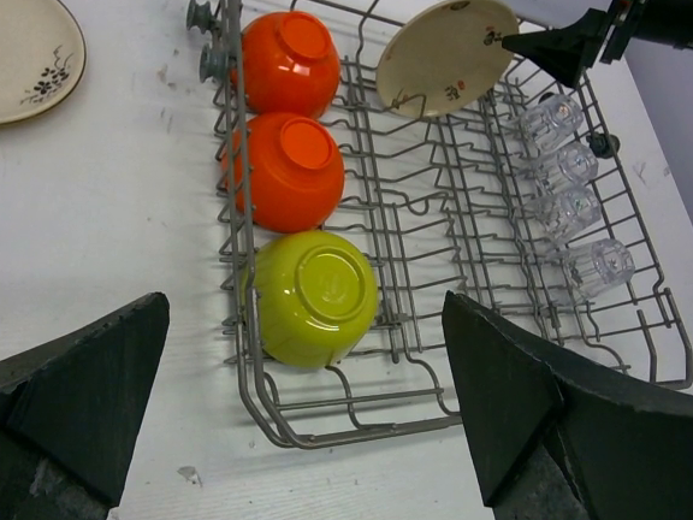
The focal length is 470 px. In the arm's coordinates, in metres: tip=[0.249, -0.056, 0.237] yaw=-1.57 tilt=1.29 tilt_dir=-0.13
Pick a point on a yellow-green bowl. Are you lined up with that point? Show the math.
Yellow-green bowl: pixel (314, 282)
Where the gripper would land if lowered vertically: (180, 395)
Offset right in the image: about 0.078 m
Offset up in the image: about 0.077 m
Image right, in the arm's axes = (cos(yaw), sin(yaw)) = (cos(-1.57), sin(-1.57)) = (0.001, -1.000)
Image up, in the arm's axes = (-sin(yaw), cos(yaw)) = (1.000, 0.001)
Move = offset right * image right + offset up * image up = 0.078 * (0.001, -1.000) + 0.077 * (1.000, 0.001) = (0.077, -0.078) m
Goal = tip + move = (0.249, -0.056) + (0.077, -0.078) = (0.326, -0.134) m
Distance to move = sqrt(0.077^2 + (-0.078)^2) = 0.110 m
Lined up (within 0.02 m)? 0.110 >= 0.02, so no
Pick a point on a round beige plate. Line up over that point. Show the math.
Round beige plate: pixel (445, 58)
Where the gripper would land if lowered vertically: (180, 395)
Offset right in the image: about 0.218 m
Offset up in the image: about 0.342 m
Image right, in the arm's axes = (cos(yaw), sin(yaw)) = (cos(-1.57), sin(-1.57)) = (0.001, -1.000)
Image up, in the arm's axes = (-sin(yaw), cos(yaw)) = (1.000, 0.001)
Move = offset right * image right + offset up * image up = 0.218 * (0.001, -1.000) + 0.342 * (1.000, 0.001) = (0.342, -0.218) m
Goal = tip + move = (0.249, -0.056) + (0.342, -0.218) = (0.591, -0.274) m
Distance to move = sqrt(0.342^2 + (-0.218)^2) = 0.406 m
Lined up to begin with (within 0.02 m)? 0.406 >= 0.02, so no
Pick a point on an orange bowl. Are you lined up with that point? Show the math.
Orange bowl: pixel (296, 160)
Where the gripper would land if lowered vertically: (180, 395)
Offset right in the image: about 0.057 m
Offset up in the image: about 0.172 m
Image right, in the arm's axes = (cos(yaw), sin(yaw)) = (cos(-1.57), sin(-1.57)) = (0.001, -1.000)
Image up, in the arm's axes = (-sin(yaw), cos(yaw)) = (1.000, 0.001)
Move = offset right * image right + offset up * image up = 0.057 * (0.001, -1.000) + 0.172 * (1.000, 0.001) = (0.172, -0.057) m
Goal = tip + move = (0.249, -0.056) + (0.172, -0.057) = (0.421, -0.113) m
Distance to move = sqrt(0.172^2 + (-0.057)^2) = 0.181 m
Lined up (within 0.02 m)? 0.181 >= 0.02, so no
